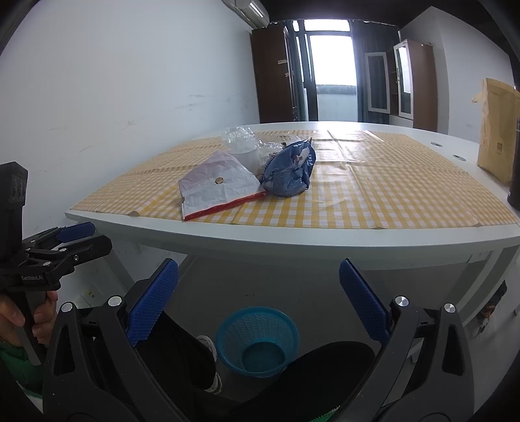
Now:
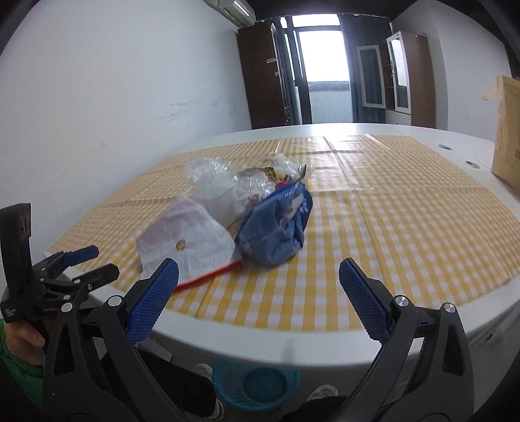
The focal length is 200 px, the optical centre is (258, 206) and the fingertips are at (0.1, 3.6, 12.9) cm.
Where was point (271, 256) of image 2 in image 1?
[287, 187]
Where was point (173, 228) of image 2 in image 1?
[213, 170]
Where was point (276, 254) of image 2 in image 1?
[290, 187]
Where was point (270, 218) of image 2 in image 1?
[287, 157]
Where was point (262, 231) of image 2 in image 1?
[282, 166]
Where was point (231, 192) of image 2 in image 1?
[256, 152]
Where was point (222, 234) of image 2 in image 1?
[250, 175]
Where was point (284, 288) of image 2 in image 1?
[296, 207]
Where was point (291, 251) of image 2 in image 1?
[301, 186]
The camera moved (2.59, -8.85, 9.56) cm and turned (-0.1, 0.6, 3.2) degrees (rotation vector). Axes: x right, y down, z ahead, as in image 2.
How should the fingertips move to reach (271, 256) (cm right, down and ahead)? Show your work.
In image 1: (287, 187)
Lens distortion: small
Without the rotation = (287, 187) rotated by (0.1, -0.6, -3.2) degrees = (284, 185)
Parallax in y = 185 - 256 = -71 px
Pixels from centre = 185 - 206 = -21 px
Depth = (focal length × move down - pixels from centre × move ahead) / parallax = (200 × (-8.85) - (-21) × 9.56) / (-71) = (-1770 - (-200.76)) / (-71) = -1569.24 / (-71) = 22.1 cm
Right of the camera ≈ 1.5 cm
Down from the camera ≈ 5.7 cm
From the fingertips = (right, down, depth) - fingertips = (1.5, 5.7, 22.1) - (0.1, 3.6, 12.9) = (1.4, 2.1, 9.2) cm
Is that point where the fingertips would close? no
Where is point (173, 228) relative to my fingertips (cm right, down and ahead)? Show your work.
In image 1: (213, 170)
Lens distortion: small
Without the rotation = (213, 170) rotated by (0.1, -0.6, -3.2) degrees = (209, 172)
Parallax in y = 172 - 228 = -56 px
Pixels from centre = 172 - 206 = -34 px
Depth = (focal length × move down - pixels from centre × move ahead) / parallax = (200 × (-8.85) - (-34) × 9.56) / (-56) = (-1770 - (-325.04)) / (-56) = -1444.96 / (-56) = 25.8 cm
Right of the camera ≈ -11.7 cm
Down from the camera ≈ 3.1 cm
From the fingertips = (right, down, depth) - fingertips = (-11.7, 3.1, 25.8) - (0.1, 3.6, 12.9) = (-11.8, -0.5, 12.9) cm
Is that point where the fingertips would close? no
